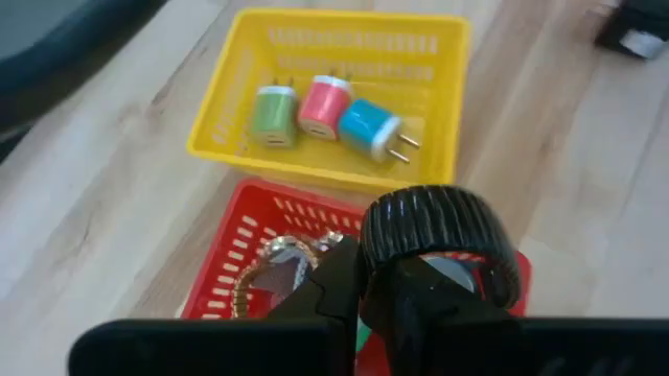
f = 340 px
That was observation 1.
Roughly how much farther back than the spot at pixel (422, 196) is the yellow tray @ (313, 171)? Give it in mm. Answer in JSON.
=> {"value_mm": 90}
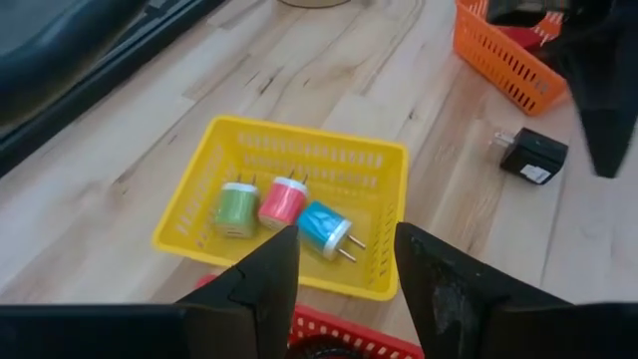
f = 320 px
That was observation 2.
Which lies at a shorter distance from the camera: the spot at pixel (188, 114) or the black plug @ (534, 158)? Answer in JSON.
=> {"value": "black plug @ (534, 158)"}
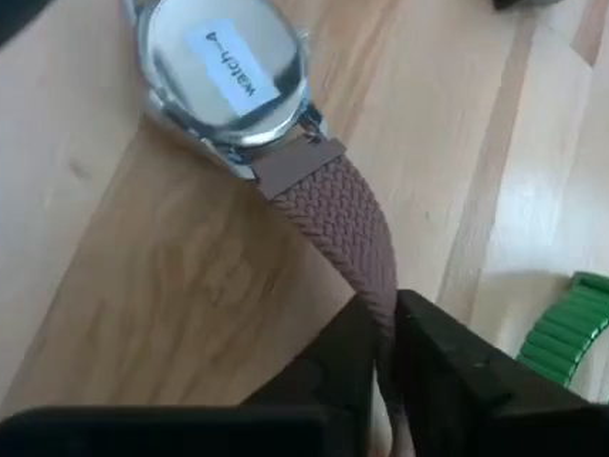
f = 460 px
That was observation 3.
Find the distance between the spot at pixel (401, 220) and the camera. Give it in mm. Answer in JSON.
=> {"value_mm": 126}
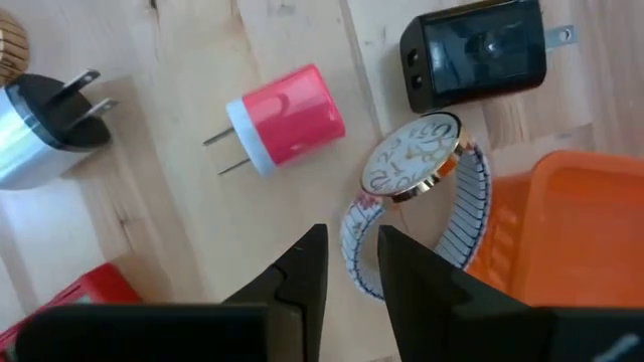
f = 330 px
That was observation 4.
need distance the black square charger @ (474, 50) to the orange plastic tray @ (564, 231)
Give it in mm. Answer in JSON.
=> {"value_mm": 93}
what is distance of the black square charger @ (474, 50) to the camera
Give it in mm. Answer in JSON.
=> {"value_mm": 103}
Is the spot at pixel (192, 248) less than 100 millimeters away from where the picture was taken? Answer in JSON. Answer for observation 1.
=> {"value": false}
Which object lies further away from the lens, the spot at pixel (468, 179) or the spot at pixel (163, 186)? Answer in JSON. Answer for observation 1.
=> {"value": "spot at pixel (163, 186)"}
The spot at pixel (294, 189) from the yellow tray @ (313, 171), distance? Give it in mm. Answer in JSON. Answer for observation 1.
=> {"value_mm": 14}
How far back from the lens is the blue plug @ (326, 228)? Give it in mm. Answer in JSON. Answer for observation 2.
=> {"value_mm": 231}
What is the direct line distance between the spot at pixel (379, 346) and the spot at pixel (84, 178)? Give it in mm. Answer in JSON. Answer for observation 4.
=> {"value_mm": 151}
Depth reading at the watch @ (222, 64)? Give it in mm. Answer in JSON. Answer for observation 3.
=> {"value_mm": 92}
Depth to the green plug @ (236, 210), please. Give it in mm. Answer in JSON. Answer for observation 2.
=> {"value_mm": 238}
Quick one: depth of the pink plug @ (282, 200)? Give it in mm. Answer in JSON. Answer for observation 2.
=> {"value_mm": 243}
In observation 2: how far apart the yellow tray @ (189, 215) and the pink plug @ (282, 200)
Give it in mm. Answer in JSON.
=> {"value_mm": 66}
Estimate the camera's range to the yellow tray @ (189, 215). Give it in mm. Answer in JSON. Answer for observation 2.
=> {"value_mm": 227}
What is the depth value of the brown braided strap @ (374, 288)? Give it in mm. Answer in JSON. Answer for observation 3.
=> {"value_mm": 95}
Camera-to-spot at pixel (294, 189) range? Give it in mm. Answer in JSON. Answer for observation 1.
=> {"value_mm": 179}
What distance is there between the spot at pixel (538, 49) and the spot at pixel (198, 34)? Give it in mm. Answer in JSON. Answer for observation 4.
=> {"value_mm": 126}
